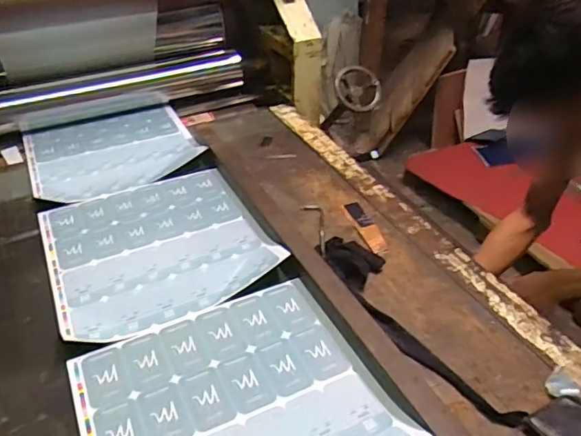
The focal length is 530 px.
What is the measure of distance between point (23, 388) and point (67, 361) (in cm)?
6.1

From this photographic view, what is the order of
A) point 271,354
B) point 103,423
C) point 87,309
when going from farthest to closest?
point 87,309 > point 271,354 > point 103,423

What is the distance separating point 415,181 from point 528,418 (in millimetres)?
1962

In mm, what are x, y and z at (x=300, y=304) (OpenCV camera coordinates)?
(15, 133, 820)

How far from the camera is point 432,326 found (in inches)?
30.78

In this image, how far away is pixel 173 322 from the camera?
0.80 meters

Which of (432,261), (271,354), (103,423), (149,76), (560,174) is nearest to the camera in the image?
(103,423)

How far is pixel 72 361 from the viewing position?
740 mm

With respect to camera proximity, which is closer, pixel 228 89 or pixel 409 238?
pixel 409 238

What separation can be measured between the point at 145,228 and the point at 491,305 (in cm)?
61.3

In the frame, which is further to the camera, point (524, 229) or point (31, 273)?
point (524, 229)

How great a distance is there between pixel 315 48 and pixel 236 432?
3.238 ft

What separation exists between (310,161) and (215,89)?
1.449 feet

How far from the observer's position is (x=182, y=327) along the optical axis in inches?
30.94

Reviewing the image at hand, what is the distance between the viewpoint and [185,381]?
27.92 inches

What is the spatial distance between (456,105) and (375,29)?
0.62 meters

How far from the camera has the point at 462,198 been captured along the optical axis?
7.622 ft

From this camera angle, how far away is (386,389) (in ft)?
2.23

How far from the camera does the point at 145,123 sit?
1.33m

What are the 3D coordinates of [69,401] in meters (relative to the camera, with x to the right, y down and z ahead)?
(-0.290, 0.240, 0.696)

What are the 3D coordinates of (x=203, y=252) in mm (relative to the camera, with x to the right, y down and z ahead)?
(-151, 61, 926)

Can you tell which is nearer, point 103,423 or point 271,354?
point 103,423

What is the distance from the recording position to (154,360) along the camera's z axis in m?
0.74
